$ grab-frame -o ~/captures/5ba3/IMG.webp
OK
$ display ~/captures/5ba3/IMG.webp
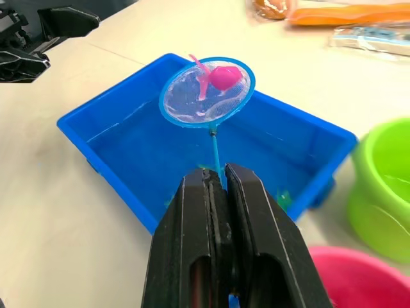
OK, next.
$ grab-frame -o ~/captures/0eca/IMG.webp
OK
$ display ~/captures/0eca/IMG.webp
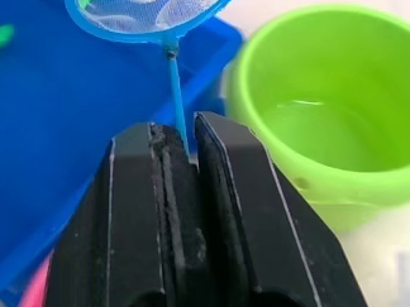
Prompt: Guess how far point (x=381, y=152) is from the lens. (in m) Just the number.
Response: 0.286

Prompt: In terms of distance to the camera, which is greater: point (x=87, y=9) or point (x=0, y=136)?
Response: point (x=0, y=136)

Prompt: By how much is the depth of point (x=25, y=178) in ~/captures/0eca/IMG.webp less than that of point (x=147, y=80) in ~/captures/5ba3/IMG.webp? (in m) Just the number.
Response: 0.079

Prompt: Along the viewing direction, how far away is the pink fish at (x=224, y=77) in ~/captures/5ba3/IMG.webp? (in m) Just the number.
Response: 0.179

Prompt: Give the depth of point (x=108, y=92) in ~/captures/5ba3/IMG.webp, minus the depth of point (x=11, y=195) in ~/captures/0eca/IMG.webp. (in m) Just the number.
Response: 0.057

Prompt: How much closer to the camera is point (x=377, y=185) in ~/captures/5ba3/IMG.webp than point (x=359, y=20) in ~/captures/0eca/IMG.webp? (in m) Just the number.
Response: 0.083

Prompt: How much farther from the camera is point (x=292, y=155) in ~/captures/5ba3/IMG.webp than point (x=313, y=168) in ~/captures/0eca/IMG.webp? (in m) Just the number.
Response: 0.065

